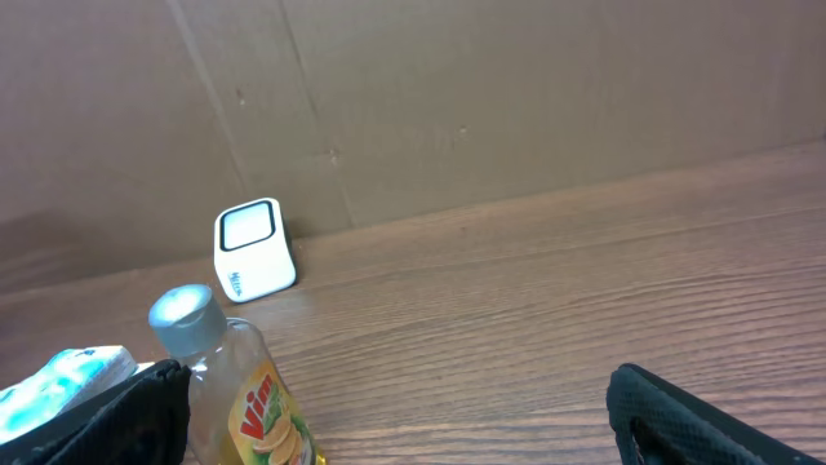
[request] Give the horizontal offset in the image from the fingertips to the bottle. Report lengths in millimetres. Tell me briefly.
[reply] Maybe 86 millimetres to the left.
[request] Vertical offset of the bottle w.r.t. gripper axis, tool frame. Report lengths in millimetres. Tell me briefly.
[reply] Roughly 115 millimetres down.
